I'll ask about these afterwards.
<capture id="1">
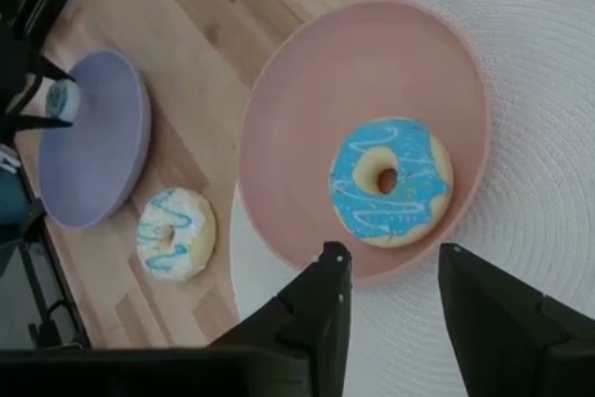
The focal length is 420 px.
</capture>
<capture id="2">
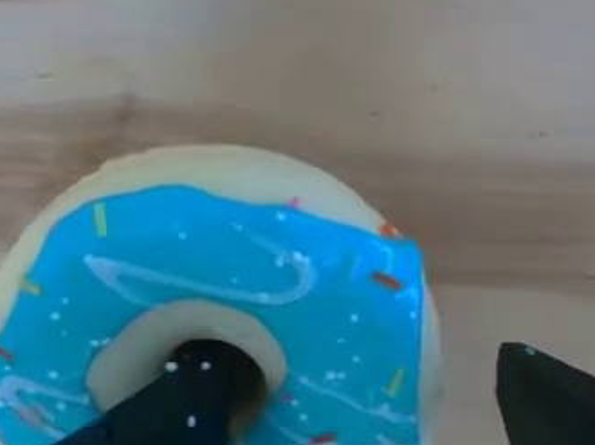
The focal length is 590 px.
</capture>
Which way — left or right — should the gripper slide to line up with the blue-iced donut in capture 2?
Left.
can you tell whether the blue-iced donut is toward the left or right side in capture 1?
Right.
